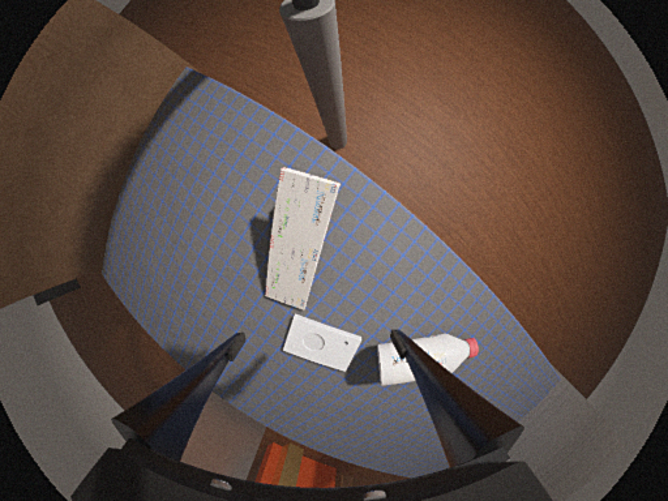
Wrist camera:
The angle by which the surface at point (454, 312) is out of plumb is 90 deg.
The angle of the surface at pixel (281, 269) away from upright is 67 deg.
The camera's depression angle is 78 deg.
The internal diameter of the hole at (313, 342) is 0.03 meters.
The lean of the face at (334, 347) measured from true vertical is 90 deg.
